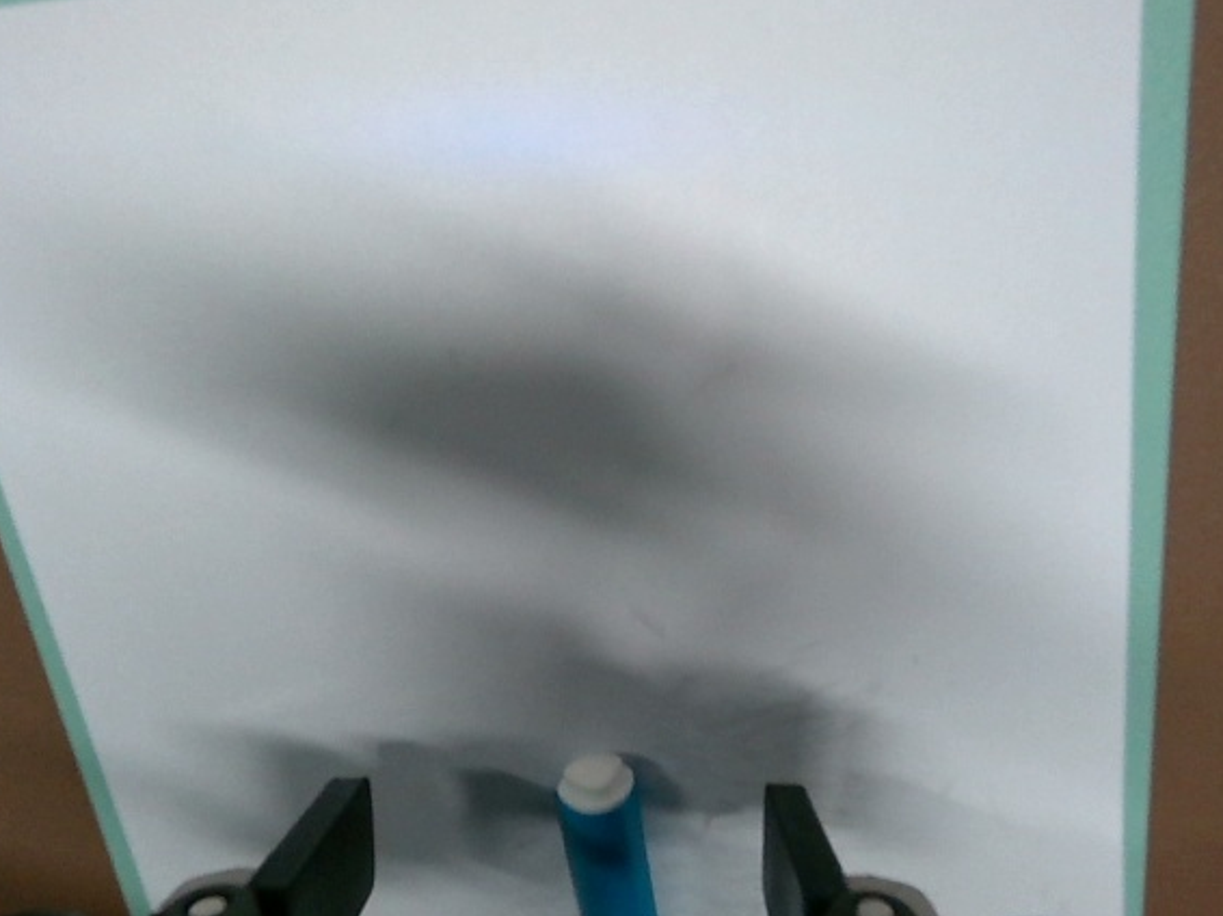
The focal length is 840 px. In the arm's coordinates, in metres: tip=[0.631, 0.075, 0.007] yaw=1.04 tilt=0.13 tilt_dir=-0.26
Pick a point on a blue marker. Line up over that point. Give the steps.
Blue marker: at (614, 899)
Going straight down, the gripper lands at: (574, 817)
Gap right in the picture ≈ 0.008 m
Gap up in the picture ≈ -0.019 m
Picture right, in the arm's axes = (cos(yaw), sin(yaw)) = (cos(1.04), sin(1.04)) = (0.506, 0.862)
Picture up, in the arm's axes = (-sin(yaw), cos(yaw)) = (-0.862, 0.506)
Move = gap right × picture right + gap up × picture up = 0.008 × (0.506, 0.862) + (-0.019) × (-0.862, 0.506) = (0.020, -0.003) m
New position = tip + move = (0.631, 0.075) + (0.020, -0.003) = (0.651, 0.072) m
Length of the move = √(0.020² + (-0.003)²) = 0.02022 m
Lined up already (within 0.02 m)? 0.02022 ≥ 0.02, so no
